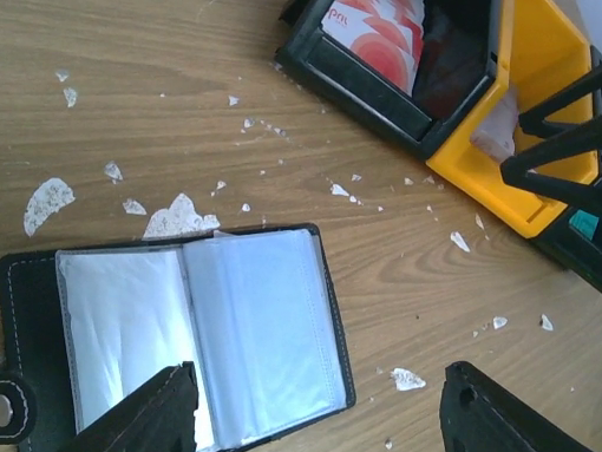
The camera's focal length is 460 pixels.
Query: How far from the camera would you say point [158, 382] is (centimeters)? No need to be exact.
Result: 8 centimeters
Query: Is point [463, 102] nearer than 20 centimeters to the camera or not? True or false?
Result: false
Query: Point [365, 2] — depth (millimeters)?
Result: 321 millimeters
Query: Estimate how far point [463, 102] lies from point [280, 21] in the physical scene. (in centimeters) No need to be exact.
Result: 13 centimeters
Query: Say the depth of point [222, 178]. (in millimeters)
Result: 248 millimeters
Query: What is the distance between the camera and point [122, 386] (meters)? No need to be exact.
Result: 0.19 meters
